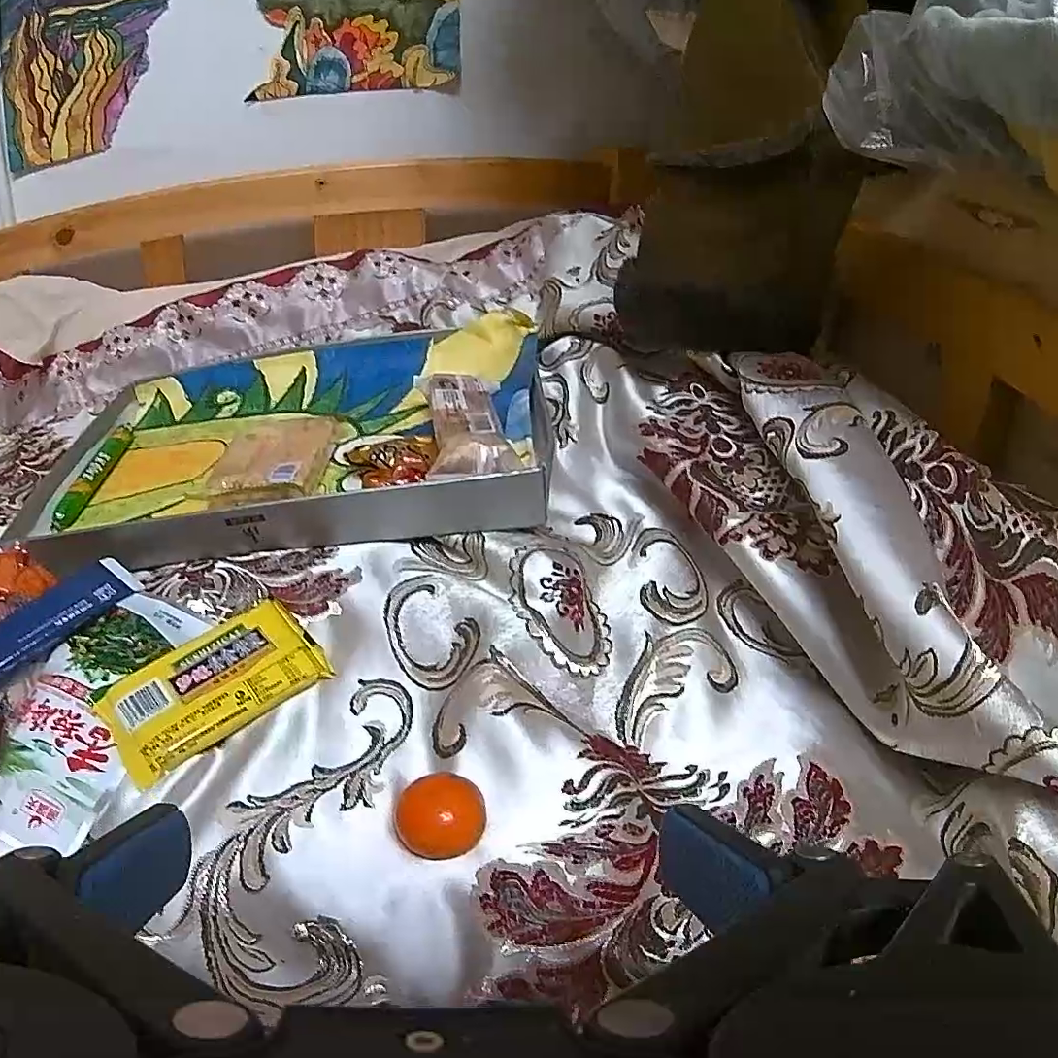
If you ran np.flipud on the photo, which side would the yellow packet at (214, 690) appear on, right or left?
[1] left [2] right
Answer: 1
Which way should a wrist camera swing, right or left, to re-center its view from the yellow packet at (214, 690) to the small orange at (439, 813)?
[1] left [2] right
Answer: 2
